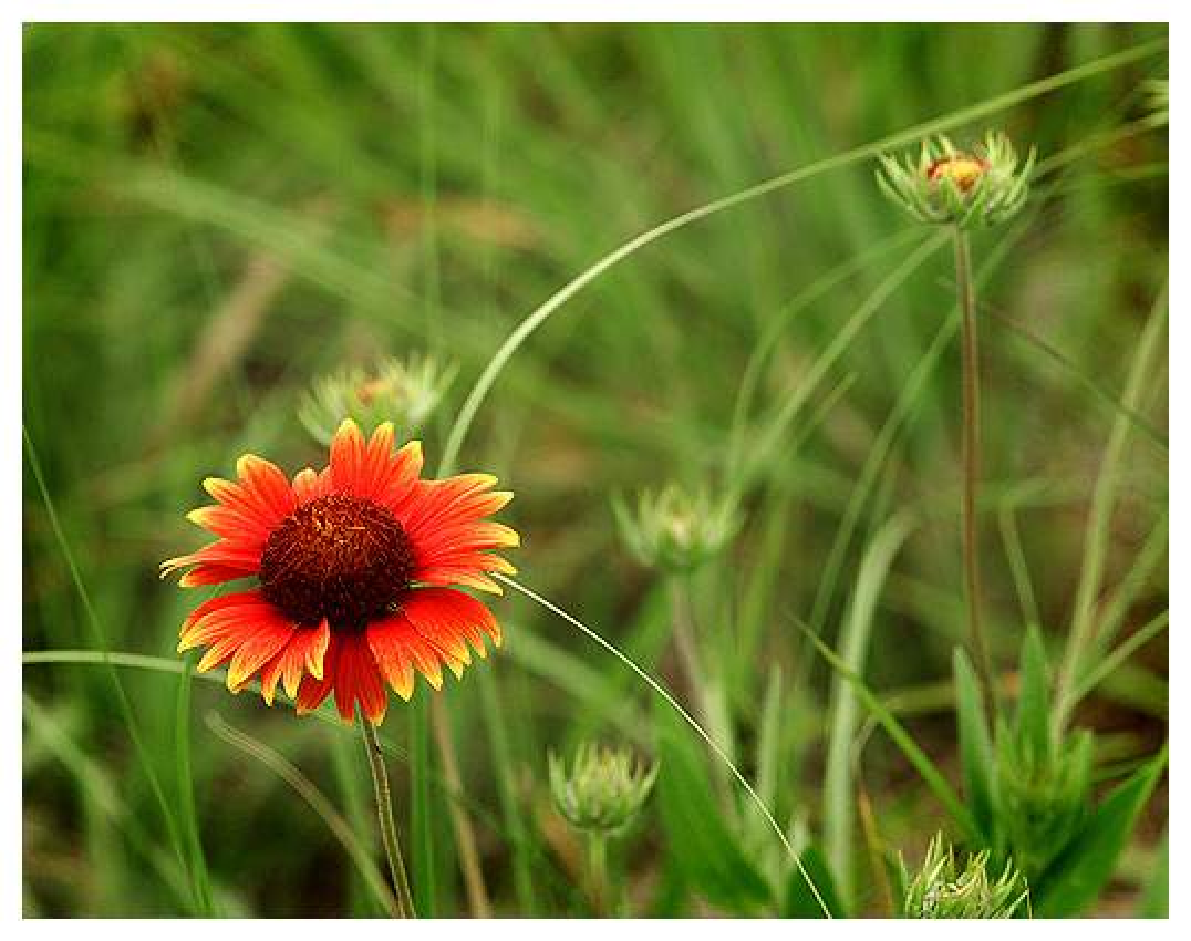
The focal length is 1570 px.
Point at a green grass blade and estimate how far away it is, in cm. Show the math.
Location: (846, 696)
Opposite edges: (846, 891), (895, 514)
Size in the image = sqrt((895 - 846)^2 + (891 - 514)^2) = 380 px
True size: about 8.4 cm
Depth = focal length * true size / size in the image = 1570 * 8.4 / 380 = 34.7 cm
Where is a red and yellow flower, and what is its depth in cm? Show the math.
Location: (348, 574)
Opposite edges: (184, 623), (516, 543)
Size in the image = sqrt((516 - 184)^2 + (623 - 543)^2) = 342 px
True size: about 5.6 cm
Depth = focal length * true size / size in the image = 1570 * 5.6 / 342 = 25.7 cm
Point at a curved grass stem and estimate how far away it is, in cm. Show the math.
Location: (685, 716)
Opposite edges: (499, 574), (831, 915)
Size in the image = sqrt((831 - 499)^2 + (915 - 574)^2) = 476 px
True size: about 7.5 cm
Depth = focal length * true size / size in the image = 1570 * 7.5 / 476 = 24.7 cm
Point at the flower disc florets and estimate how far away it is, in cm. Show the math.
Location: (337, 563)
Opposite edges: (262, 574), (412, 550)
Size in the image = sqrt((412 - 262)^2 + (574 - 550)^2) = 152 px
True size: about 2.5 cm
Depth = focal length * true size / size in the image = 1570 * 2.5 / 152 = 25.8 cm
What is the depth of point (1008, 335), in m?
0.481
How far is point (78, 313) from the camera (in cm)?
51.6
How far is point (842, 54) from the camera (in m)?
0.512
